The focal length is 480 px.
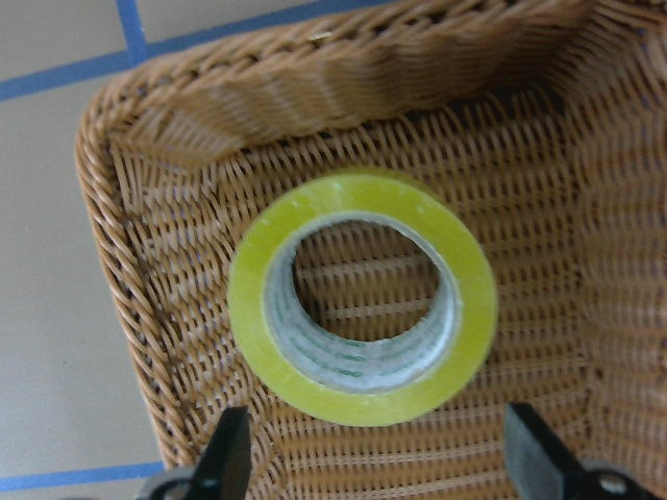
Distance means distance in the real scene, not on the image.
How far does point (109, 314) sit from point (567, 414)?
0.258 metres

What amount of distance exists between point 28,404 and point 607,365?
1.085 ft

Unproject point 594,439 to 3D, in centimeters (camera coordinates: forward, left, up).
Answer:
(24.8, -13.2, -9.8)

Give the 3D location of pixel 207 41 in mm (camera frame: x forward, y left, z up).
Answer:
(240, 65, 104)

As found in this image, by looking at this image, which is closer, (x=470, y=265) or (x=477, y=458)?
(x=470, y=265)

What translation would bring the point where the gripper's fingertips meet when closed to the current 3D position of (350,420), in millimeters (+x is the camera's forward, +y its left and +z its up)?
(55, 6, -18)

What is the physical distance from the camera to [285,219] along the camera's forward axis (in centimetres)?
18.6

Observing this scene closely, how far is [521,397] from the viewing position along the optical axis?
25.5cm

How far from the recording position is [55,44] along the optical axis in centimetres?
24.7

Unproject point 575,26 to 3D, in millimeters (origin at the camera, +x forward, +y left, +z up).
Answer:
(177, -88, 82)

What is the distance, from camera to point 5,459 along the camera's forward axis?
31.0 centimetres

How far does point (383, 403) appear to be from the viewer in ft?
0.690

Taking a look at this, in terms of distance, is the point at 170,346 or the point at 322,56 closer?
the point at 322,56

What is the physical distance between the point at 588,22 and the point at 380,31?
77 mm

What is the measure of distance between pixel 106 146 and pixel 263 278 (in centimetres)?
8.3

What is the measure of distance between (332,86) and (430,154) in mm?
63

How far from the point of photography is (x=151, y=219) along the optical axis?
0.215 meters

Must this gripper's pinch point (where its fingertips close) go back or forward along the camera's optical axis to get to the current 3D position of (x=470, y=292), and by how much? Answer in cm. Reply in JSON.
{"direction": "forward", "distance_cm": 2.8}

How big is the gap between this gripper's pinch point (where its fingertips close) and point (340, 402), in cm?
5.4

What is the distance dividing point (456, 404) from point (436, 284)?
6.8cm

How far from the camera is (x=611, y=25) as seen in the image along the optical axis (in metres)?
0.173

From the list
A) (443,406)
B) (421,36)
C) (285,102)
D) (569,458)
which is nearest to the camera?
(569,458)

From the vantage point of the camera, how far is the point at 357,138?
9.14 inches

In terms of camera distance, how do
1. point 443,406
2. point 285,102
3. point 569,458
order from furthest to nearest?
point 443,406 → point 285,102 → point 569,458

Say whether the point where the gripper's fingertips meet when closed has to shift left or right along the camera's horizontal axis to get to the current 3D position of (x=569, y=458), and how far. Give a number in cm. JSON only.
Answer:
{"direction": "right", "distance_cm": 4.3}

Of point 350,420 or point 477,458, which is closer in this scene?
point 350,420

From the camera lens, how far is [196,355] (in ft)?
0.756
